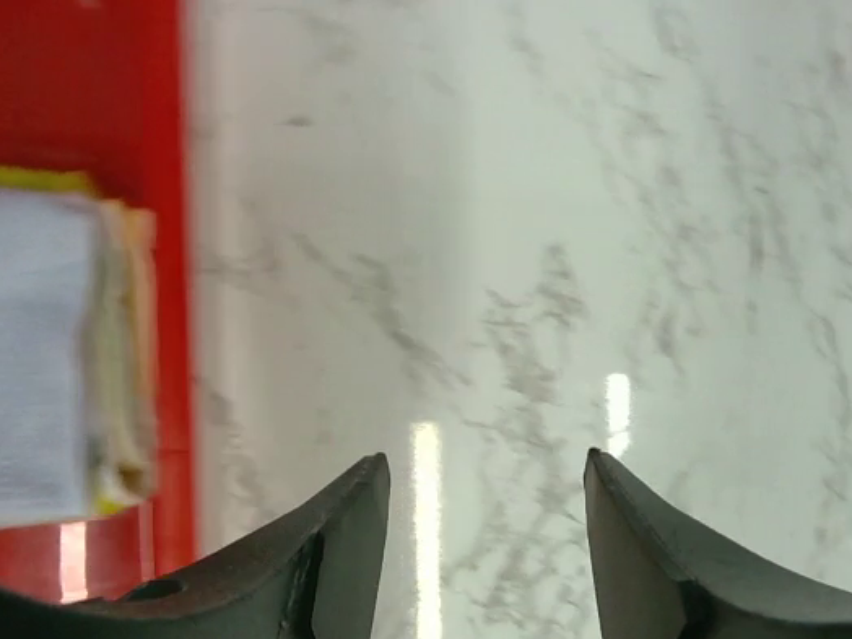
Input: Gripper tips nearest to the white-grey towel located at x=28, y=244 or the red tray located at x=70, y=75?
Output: white-grey towel
